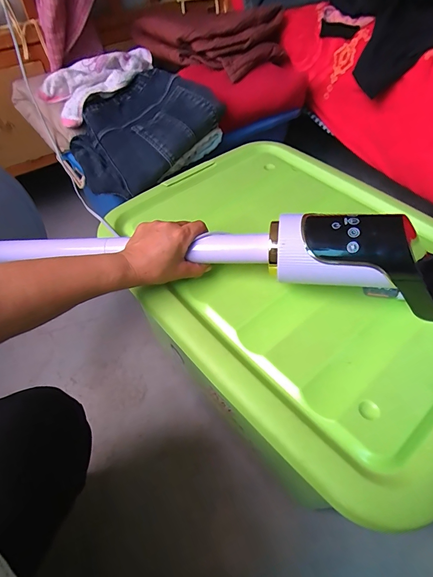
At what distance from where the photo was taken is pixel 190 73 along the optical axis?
0.777 metres

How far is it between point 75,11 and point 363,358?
936 millimetres

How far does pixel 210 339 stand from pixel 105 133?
479 mm

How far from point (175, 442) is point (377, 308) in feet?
1.655

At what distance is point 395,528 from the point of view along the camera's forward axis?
32.2 cm

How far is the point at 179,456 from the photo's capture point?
0.716 m

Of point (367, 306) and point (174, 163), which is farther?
point (174, 163)

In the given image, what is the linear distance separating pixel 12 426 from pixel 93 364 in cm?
38.2

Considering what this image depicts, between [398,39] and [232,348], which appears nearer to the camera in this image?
[232,348]

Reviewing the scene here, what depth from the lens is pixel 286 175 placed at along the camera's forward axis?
653 mm

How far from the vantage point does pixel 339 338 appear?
0.440 meters

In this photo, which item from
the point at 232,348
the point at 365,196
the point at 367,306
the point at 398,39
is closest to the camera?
the point at 232,348

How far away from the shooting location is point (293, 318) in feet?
1.502

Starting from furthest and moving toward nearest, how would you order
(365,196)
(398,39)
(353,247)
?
(398,39) > (365,196) > (353,247)

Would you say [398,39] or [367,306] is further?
[398,39]

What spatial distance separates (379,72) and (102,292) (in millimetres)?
734

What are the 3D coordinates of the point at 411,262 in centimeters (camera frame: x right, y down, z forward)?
(22.0, -3.0, 38.4)

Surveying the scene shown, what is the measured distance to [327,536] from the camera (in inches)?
24.42

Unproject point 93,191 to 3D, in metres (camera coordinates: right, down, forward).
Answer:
(-0.252, -0.200, 0.690)

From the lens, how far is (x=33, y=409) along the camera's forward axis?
463 mm

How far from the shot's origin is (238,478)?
0.683 m

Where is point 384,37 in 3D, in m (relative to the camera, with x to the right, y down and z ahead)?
(0.360, -0.539, 0.719)

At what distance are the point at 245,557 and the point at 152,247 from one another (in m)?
0.574
